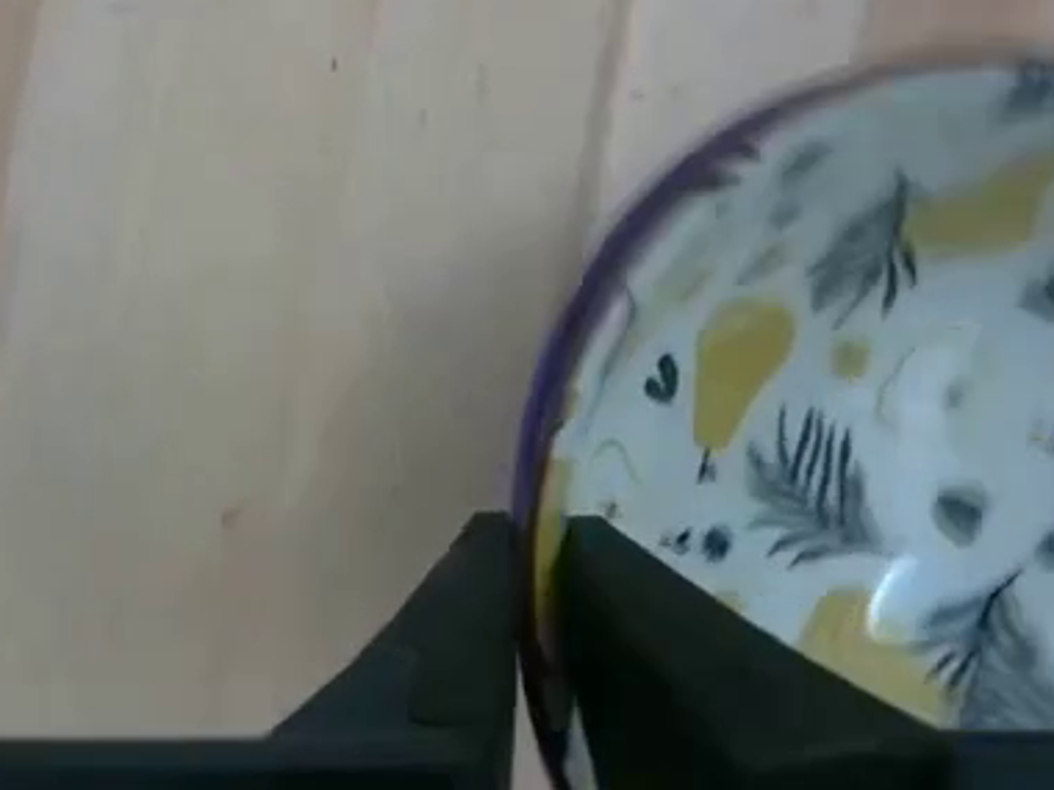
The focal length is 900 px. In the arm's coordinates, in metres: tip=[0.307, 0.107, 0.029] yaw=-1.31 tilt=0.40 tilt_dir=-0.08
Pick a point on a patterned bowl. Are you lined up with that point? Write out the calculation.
Patterned bowl: pixel (933, 397)
Going straight down, the gripper lands at: (478, 503)
Offset right in the picture ≈ 0.062 m
Offset up in the picture ≈ 0.018 m
Picture right, in the arm's axes = (cos(yaw), sin(yaw)) = (cos(-1.31), sin(-1.31)) = (0.258, -0.966)
Picture up, in the arm's axes = (-sin(yaw), cos(yaw)) = (0.966, 0.258)
Move = offset right · picture right + offset up · picture up = 0.062 · (0.258, -0.966) + 0.018 · (0.966, 0.258) = (0.033, -0.055) m
Target = tip + move = (0.307, 0.107) + (0.033, -0.055) = (0.340, 0.052) m
Length of the move = √(0.033² + (-0.055)²) = 0.064 m
Lined up (within 0.02 m)? 0.064 ≥ 0.02, so no
